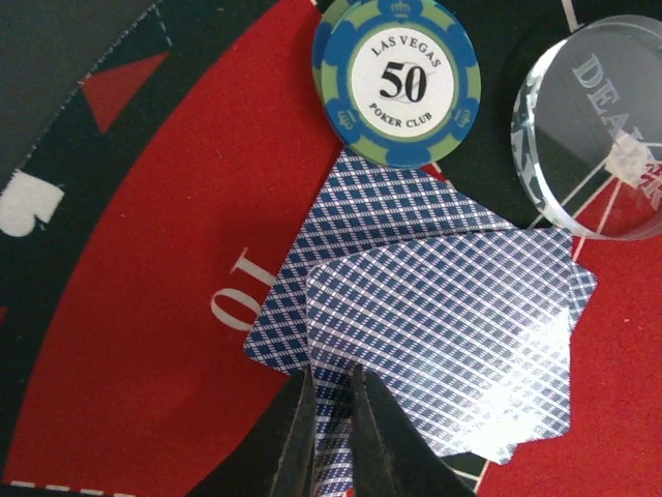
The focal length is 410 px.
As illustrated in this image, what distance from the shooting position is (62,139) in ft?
0.303

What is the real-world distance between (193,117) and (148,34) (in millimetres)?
21

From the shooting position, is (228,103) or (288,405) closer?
(288,405)

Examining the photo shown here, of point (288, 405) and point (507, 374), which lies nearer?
point (288, 405)

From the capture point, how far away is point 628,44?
107 mm

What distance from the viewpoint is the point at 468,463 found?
0.116m

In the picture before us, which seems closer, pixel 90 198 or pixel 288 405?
pixel 288 405

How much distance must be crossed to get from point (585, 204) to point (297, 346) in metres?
0.088

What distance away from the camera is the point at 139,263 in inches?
3.81

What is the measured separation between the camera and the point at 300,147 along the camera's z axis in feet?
0.334

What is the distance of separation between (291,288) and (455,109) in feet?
0.195

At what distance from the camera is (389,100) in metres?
0.095

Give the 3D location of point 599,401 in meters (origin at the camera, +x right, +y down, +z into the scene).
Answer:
(0.081, 0.046, 0.122)

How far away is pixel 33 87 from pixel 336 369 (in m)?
0.096

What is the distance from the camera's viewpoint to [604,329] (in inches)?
4.77

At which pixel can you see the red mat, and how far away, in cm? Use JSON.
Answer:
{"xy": [145, 342], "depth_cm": 9.8}

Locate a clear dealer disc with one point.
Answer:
[600,135]

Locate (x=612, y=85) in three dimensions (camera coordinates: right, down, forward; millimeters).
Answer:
(75, -44, 108)

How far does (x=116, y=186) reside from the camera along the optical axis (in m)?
0.095
